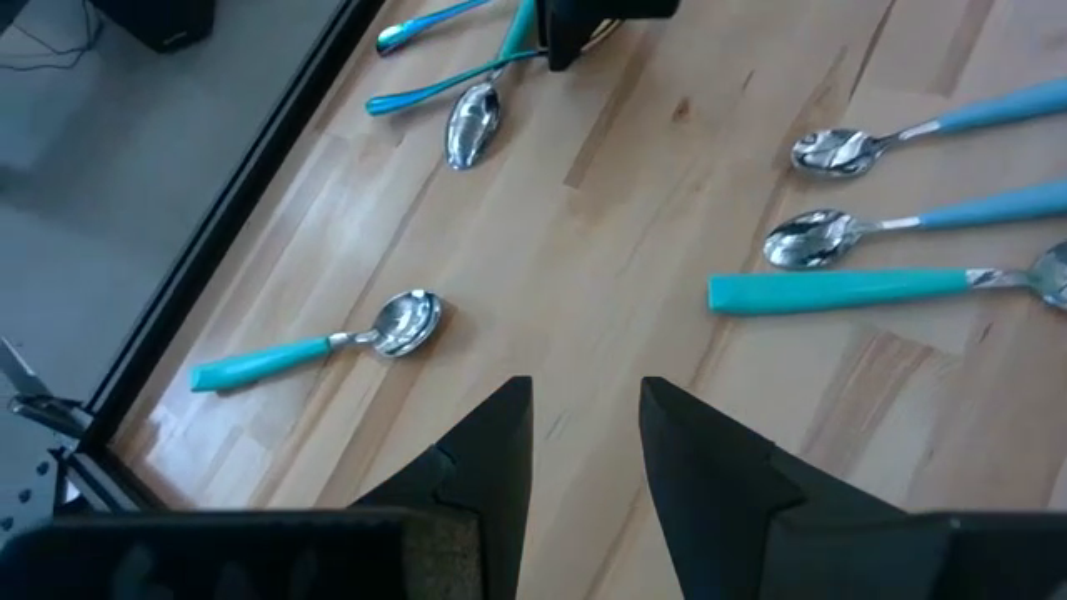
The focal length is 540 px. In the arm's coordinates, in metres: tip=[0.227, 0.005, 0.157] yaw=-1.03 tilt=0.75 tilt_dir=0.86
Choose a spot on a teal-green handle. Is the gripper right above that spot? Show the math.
Teal-green handle: pixel (761, 292)
Spot straight below the gripper: (662, 462)
Gap right in the image ≈ 0.055 m
Gap up in the image ≈ 0.078 m
Image right, in the arm's axes = (cos(yaw), sin(yaw)) = (cos(-1.03), sin(-1.03)) = (0.515, -0.857)
Image up, in the arm's axes = (-sin(yaw), cos(yaw)) = (0.857, 0.515)
Move = gap right * image right + gap up * image up = 0.055 * (0.515, -0.857) + 0.078 * (0.857, 0.515) = (0.095, -0.007) m
Goal = tip + move = (0.227, 0.005) + (0.095, -0.007) = (0.322, -0.002) m
Length of the move = sqrt(0.095^2 + (-0.007)^2) = 0.095 m
Lined up (within 0.02 m)? 0.095 >= 0.02, so no
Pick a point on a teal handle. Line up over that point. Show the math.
Teal handle: pixel (1039, 100)
Spot straight below the gripper: (662, 462)
Gap right in the image ≈ 0.189 m
Gap up in the image ≈ 0.157 m
Image right, in the arm's axes = (cos(yaw), sin(yaw)) = (cos(-1.03), sin(-1.03)) = (0.515, -0.857)
Image up, in the arm's axes = (-sin(yaw), cos(yaw)) = (0.857, 0.515)
Move = gap right * image right + gap up * image up = 0.189 * (0.515, -0.857) + 0.157 * (0.857, 0.515) = (0.232, -0.081) m
Goal = tip + move = (0.227, 0.005) + (0.232, -0.081) = (0.459, -0.076) m
Length of the move = sqrt(0.232^2 + (-0.081)^2) = 0.246 m
Lined up before the move (within 0.02 m)? 0.246 >= 0.02, so no
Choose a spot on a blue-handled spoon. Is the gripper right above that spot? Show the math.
Blue-handled spoon: pixel (836, 152)
Spot straight below the gripper: (662, 462)
Gap right in the image ≈ 0.101 m
Gap up in the image ≈ 0.148 m
Image right, in the arm's axes = (cos(yaw), sin(yaw)) = (cos(-1.03), sin(-1.03)) = (0.515, -0.857)
Image up, in the arm's axes = (-sin(yaw), cos(yaw)) = (0.857, 0.515)
Move = gap right * image right + gap up * image up = 0.101 * (0.515, -0.857) + 0.148 * (0.857, 0.515) = (0.179, -0.010) m
Goal = tip + move = (0.227, 0.005) + (0.179, -0.010) = (0.406, -0.005) m
Length of the move = sqrt(0.179^2 + (-0.010)^2) = 0.179 m
Lined up (within 0.02 m)? 0.179 >= 0.02, so no
